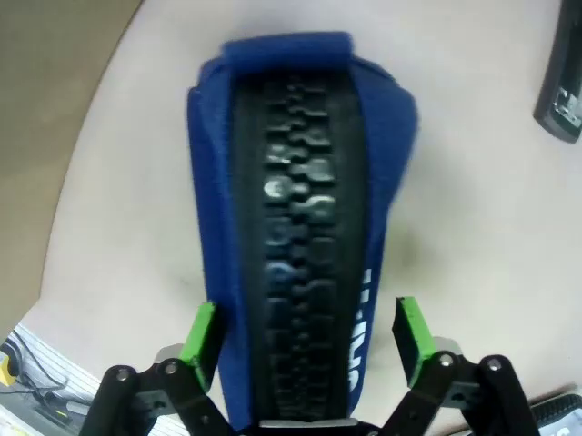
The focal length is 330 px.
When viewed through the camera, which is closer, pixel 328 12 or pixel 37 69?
pixel 37 69

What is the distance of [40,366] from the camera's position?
439 mm

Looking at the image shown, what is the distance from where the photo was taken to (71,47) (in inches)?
3.49

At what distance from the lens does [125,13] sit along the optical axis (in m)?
0.105

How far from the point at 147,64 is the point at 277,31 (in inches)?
2.35

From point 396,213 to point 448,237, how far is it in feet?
0.110

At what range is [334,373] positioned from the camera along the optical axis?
0.088 m

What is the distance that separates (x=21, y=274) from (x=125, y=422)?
0.417 ft

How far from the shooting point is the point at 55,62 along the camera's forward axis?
0.086m

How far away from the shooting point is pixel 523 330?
186 millimetres

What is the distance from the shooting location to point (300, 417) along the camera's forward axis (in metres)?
0.092

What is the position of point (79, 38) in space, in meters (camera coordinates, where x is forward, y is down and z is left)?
(0.089, -0.069, 0.079)

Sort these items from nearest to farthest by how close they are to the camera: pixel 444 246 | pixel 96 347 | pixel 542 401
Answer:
1. pixel 444 246
2. pixel 96 347
3. pixel 542 401

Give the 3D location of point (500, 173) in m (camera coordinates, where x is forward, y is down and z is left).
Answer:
(0.141, -0.026, -0.106)

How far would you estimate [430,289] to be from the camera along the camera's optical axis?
0.171 meters

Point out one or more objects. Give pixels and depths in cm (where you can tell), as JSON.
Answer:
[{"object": "zip pouch", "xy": [291, 181]}, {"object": "desk", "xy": [481, 227], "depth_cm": 15.4}]

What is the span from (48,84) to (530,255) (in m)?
0.255

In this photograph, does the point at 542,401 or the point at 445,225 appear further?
the point at 542,401
